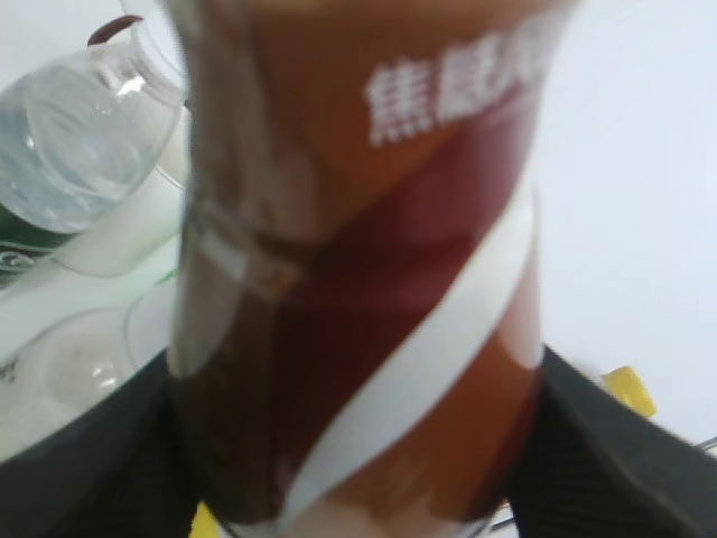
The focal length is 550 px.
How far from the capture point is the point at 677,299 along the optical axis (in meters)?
0.329

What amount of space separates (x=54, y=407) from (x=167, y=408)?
0.084 m

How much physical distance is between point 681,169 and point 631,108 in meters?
0.052

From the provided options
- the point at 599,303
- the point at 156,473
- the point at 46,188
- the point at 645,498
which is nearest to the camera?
the point at 645,498

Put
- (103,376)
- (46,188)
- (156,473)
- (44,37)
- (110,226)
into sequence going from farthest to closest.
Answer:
(44,37)
(110,226)
(46,188)
(103,376)
(156,473)

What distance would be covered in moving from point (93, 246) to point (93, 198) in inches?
3.66

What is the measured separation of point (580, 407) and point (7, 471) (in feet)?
0.258

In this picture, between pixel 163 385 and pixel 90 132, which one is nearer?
pixel 163 385

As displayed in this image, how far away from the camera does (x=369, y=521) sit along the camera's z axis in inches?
2.65

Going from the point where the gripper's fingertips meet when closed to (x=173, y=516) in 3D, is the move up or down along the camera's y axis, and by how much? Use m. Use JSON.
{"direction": "down", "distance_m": 0.019}

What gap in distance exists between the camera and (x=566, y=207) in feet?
1.170

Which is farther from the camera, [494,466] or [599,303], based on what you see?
[599,303]

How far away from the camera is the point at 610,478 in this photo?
67 mm

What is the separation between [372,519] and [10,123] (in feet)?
0.606

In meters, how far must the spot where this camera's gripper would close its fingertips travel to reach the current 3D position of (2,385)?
0.110

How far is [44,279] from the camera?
287 mm

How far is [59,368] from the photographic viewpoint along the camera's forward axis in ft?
0.505

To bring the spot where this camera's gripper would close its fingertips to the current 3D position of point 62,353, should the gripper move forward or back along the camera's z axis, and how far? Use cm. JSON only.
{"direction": "forward", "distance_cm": 3.5}

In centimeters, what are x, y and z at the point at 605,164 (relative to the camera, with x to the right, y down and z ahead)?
(15.8, -5.5, 35.9)

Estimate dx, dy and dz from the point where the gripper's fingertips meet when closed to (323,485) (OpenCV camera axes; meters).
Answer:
(-0.003, 0.003, -0.056)

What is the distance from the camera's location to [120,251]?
0.307 meters

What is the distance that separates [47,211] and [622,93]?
343mm

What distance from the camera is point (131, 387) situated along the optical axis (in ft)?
0.297

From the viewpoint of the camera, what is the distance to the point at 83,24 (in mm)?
437

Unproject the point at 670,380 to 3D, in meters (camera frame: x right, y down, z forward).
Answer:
(0.178, 0.076, 0.320)

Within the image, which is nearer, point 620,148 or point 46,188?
point 46,188

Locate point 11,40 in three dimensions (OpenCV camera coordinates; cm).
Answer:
(-22.5, -13.4, 35.7)
